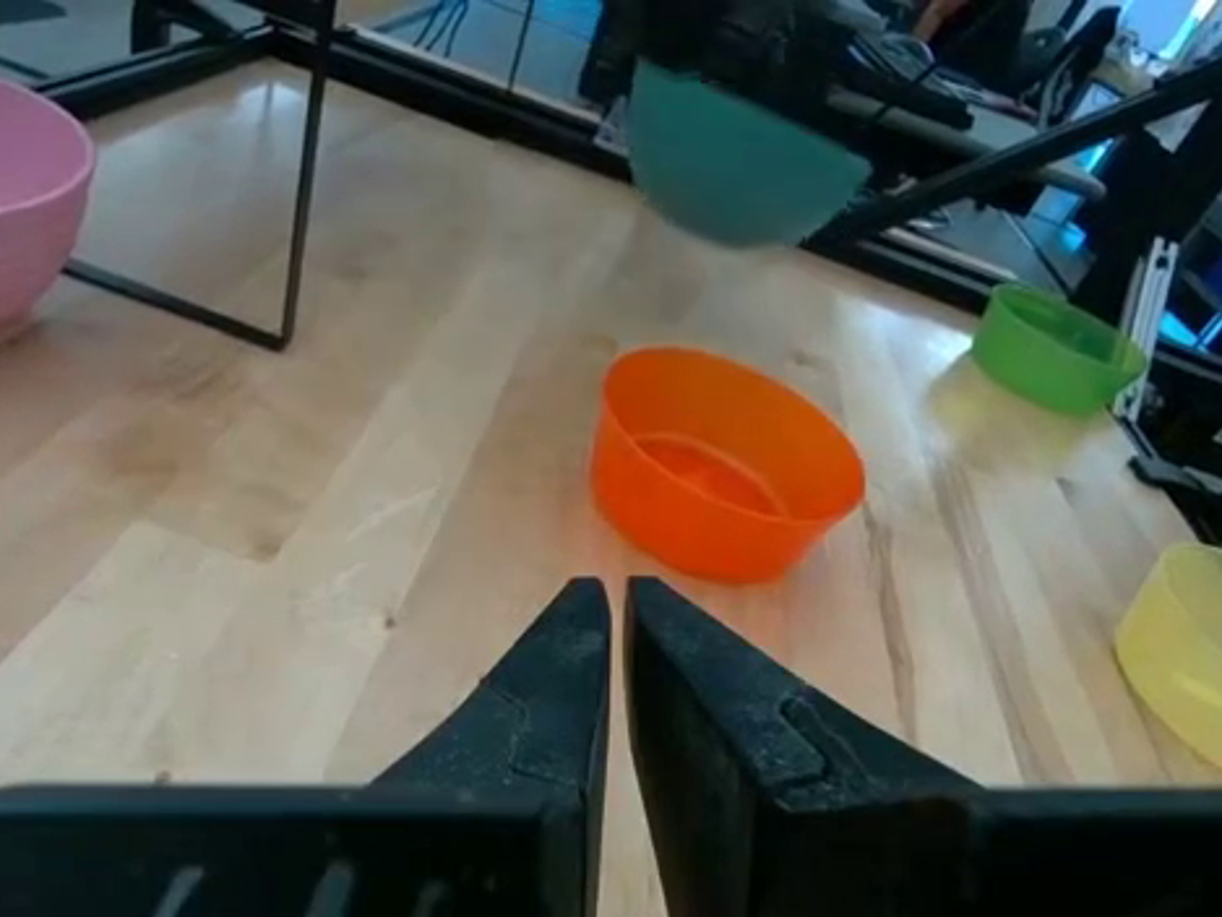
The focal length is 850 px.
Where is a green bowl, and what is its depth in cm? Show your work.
Position in the image: (1051, 352)
Opposite edges: (985, 317), (1120, 390)
Size in pixels = sqrt((1120 - 985)^2 + (390 - 317)^2) = 153 px
True size: about 10.6 cm
Depth = focal length * true size / size in pixels = 850 * 10.6 / 153 = 58.9 cm
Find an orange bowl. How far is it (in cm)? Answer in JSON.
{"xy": [728, 470], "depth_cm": 39.8}
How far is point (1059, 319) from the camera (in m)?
0.660
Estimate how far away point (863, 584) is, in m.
0.363
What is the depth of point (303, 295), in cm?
41.1
